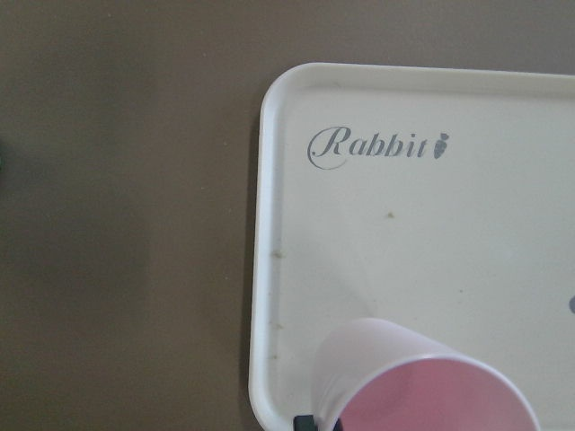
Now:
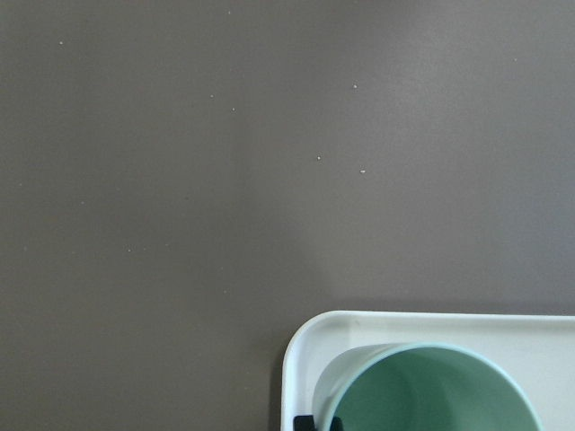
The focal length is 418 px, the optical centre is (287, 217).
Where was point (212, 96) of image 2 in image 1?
out of view
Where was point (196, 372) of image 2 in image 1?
[174, 127]
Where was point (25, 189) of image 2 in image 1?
out of view
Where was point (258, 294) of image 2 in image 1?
[237, 57]
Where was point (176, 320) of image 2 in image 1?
[154, 79]
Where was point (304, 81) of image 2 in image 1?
out of view
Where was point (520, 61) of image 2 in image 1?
out of view
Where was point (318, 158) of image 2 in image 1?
out of view
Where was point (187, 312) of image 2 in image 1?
[165, 72]
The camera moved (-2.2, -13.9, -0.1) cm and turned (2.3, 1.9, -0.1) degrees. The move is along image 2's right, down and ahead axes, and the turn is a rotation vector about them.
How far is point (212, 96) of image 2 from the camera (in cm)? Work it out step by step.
Match in image 1: out of view, so can't triangulate
Depth: about 28.6 cm
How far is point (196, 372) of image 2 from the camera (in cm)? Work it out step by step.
Match in image 1: (174, 127)
Lens distortion: small
With the camera's turn undone = (174, 127) rotated by (-2.3, -1.9, 0.1) degrees = (160, 143)
Shift in y = 143 - 372 = -229 px
Pixels from centre = 143 - 217 = -74 px
Depth = (focal length * move down - pixels from centre * move ahead) / shift = (418 * (-13.9) - (-74) * (-0.1)) / (-229) = (-5810.2 - 7.4) / (-229) = -5817.6 / (-229) = 25.4 cm
